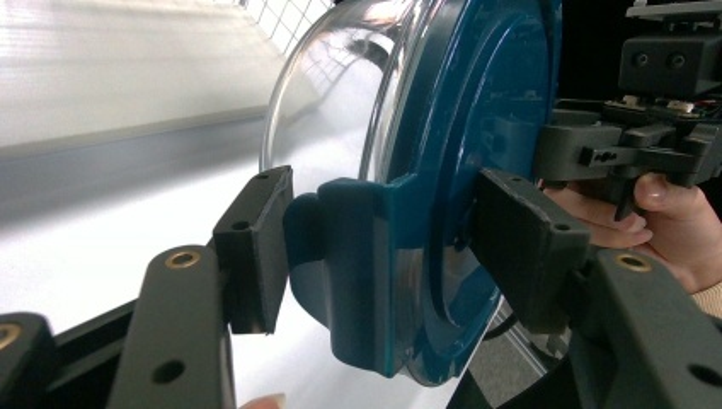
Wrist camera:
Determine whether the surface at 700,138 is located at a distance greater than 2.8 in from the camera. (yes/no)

yes

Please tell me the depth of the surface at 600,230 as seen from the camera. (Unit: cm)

24.3 cm or so.

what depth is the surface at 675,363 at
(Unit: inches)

About 1.9 in from the camera.

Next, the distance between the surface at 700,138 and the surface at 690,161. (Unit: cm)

They're about 1.2 cm apart.

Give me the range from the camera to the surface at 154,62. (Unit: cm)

30.1 cm.

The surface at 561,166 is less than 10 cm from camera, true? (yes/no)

no

